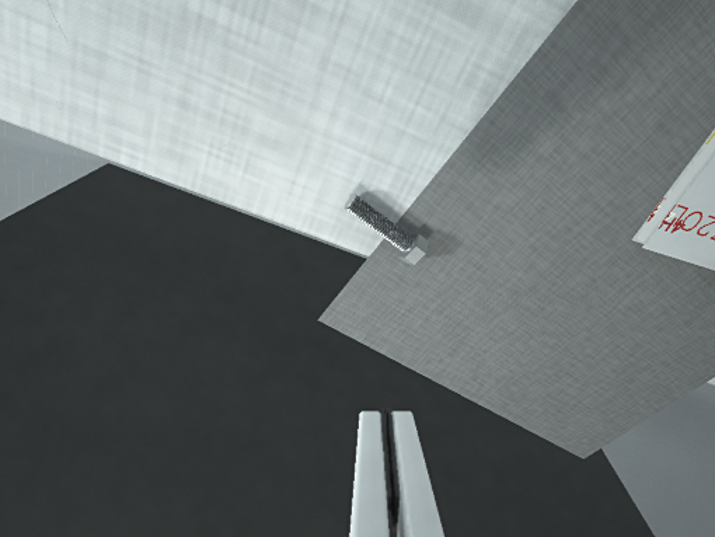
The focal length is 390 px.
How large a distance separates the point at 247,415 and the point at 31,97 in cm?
40.2

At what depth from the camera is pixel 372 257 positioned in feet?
0.766

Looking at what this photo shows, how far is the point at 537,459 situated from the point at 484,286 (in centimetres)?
54.0

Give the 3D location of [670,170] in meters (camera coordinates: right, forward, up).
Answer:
(0.167, 0.209, 0.052)

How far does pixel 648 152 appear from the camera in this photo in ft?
0.670

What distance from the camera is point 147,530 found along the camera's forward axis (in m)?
0.353

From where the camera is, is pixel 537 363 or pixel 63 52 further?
pixel 537 363

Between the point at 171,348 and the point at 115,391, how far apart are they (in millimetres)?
90

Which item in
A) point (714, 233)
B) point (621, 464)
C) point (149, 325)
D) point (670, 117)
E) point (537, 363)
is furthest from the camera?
point (621, 464)

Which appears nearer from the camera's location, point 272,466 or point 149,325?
point 272,466

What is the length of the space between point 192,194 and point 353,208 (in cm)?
78.7

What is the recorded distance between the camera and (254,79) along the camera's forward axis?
0.184 metres

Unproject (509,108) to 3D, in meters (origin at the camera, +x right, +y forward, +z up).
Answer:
(0.074, 0.192, 0.078)

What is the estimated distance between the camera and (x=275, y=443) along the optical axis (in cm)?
47.3

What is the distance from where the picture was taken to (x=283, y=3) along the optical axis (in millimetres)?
169

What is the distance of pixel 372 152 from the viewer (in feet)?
0.662

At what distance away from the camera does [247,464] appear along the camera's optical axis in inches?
17.27

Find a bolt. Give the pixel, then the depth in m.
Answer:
(390, 230), 0.212 m
